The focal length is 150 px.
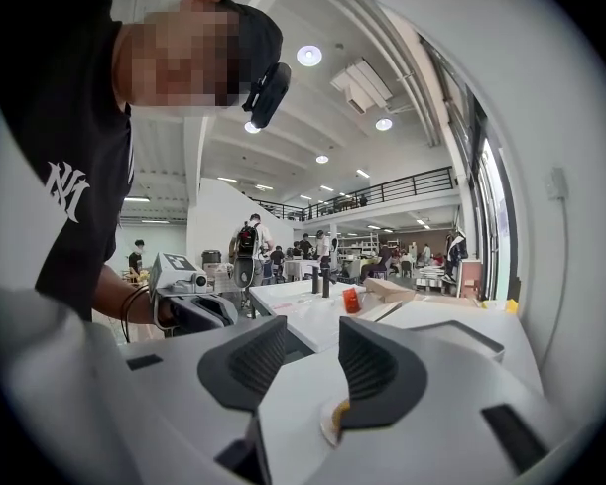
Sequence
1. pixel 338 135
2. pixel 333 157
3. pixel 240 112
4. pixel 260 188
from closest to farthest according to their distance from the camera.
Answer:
1. pixel 240 112
2. pixel 338 135
3. pixel 333 157
4. pixel 260 188

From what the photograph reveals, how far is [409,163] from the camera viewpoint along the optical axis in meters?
4.271

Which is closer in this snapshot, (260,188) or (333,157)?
(333,157)

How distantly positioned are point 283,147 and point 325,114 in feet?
7.054

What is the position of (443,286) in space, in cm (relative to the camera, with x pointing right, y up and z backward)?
(305.8, -96.6, -241.3)

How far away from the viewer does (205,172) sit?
600.4cm

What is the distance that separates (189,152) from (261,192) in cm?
616.1

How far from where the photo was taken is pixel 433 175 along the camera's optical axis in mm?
3740

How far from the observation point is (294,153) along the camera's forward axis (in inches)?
229.23

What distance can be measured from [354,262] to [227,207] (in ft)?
13.801

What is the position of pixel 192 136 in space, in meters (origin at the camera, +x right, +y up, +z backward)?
(-1.306, 1.234, -1.317)

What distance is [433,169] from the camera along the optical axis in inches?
145.82

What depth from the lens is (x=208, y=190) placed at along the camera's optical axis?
417.3 cm

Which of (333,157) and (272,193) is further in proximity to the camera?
(272,193)

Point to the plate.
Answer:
(328, 427)

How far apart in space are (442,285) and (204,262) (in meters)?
6.000

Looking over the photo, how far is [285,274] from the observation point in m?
4.221

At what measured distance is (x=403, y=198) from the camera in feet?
14.442
